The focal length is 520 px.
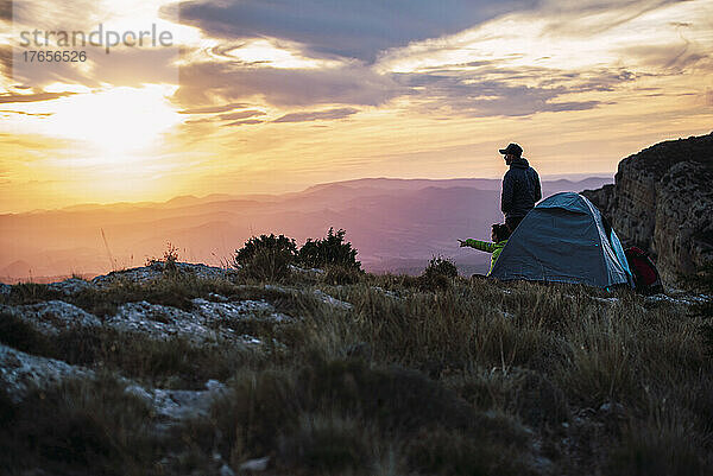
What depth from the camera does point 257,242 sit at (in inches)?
473

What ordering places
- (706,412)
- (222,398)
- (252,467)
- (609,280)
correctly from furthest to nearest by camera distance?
(609,280) > (706,412) > (222,398) > (252,467)

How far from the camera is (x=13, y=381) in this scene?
361 cm

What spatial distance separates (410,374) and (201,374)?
172cm

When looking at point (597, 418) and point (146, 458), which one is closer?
point (146, 458)

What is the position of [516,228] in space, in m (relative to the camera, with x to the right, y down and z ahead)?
(3.55, -0.21, 11.65)

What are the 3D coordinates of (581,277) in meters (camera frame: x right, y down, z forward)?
(4.57, 0.80, 10.64)

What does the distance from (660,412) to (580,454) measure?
102 cm

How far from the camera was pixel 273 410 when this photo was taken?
135 inches

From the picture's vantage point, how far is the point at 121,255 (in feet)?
33.9

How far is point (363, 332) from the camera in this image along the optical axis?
17.3ft

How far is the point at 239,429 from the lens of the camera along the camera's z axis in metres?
3.13

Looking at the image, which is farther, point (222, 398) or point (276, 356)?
point (276, 356)

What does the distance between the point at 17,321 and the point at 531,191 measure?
10.3 meters

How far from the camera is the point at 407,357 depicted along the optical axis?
4.81 meters

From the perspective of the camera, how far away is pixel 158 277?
26.9 ft

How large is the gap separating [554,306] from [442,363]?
3375mm

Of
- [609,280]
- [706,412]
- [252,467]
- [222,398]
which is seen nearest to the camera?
[252,467]

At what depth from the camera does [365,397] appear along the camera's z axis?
11.8 feet

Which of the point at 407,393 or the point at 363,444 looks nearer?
the point at 363,444

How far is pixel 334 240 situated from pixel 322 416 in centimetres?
1018

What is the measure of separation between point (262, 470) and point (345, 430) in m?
0.53

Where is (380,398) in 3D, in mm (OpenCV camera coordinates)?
(169, 1110, 3625)
